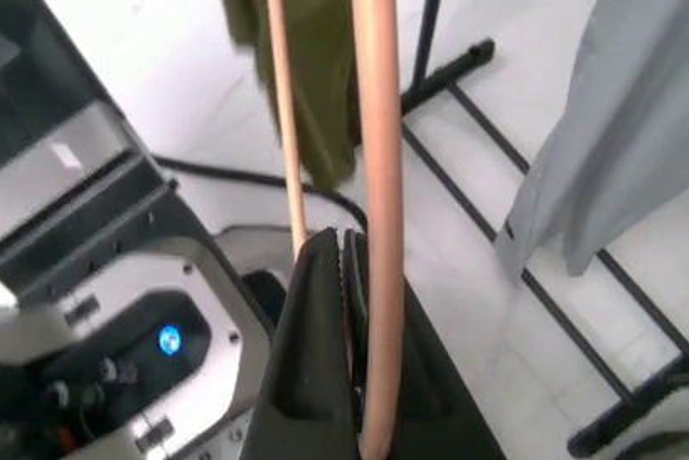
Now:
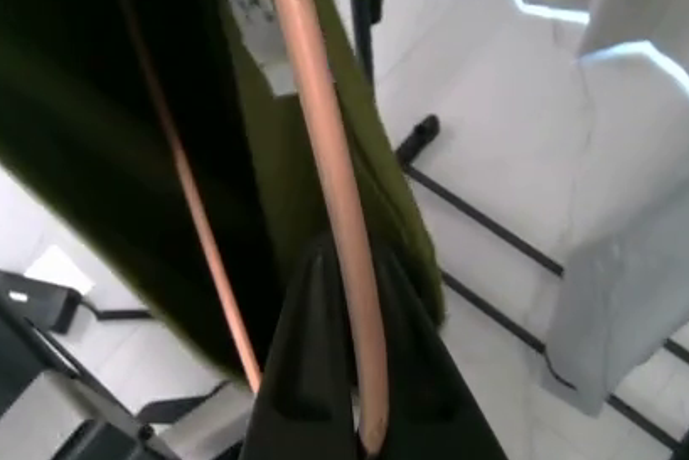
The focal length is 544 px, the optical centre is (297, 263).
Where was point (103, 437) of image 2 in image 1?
[137, 172]
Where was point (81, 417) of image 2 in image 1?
[121, 146]
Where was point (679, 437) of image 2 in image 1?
[631, 387]
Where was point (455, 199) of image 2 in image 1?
[489, 126]
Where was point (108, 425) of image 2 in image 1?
[144, 162]
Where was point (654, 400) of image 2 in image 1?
[619, 351]
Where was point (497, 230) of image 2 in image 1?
[521, 164]
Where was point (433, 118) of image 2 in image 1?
[490, 43]
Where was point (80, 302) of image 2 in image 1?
hidden
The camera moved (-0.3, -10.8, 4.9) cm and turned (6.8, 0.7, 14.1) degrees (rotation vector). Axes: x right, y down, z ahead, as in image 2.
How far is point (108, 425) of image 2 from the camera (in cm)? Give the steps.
Match in image 1: (144, 162)
Lens distortion: small
With the camera's turn undone = (144, 162) rotated by (-6.8, -0.7, -14.1) degrees = (127, 267)
Shift in y = 267 - 425 = -158 px
Pixels from centre = 267 - 263 = 4 px
Depth = (focal length · move down - pixels from centre · move ahead) / shift = (544 · (-10.8) - 4 · 4.9) / (-158) = (-5875.2 - 19.6) / (-158) = -5894.8 / (-158) = 37.3 cm
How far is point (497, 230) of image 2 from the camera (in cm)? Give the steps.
Match in image 1: (521, 164)
Lens distortion: small
With the camera's turn undone = (521, 164) rotated by (-6.8, -0.7, -14.1) degrees = (487, 180)
Shift in y = 180 - 230 = -50 px
Pixels from centre = 180 - 263 = -83 px
Depth = (focal length · move down - pixels from centre · move ahead) / shift = (544 · (-10.8) - (-83) · 4.9) / (-50) = (-5875.2 - (-406.7)) / (-50) = -5468.5 / (-50) = 109.4 cm
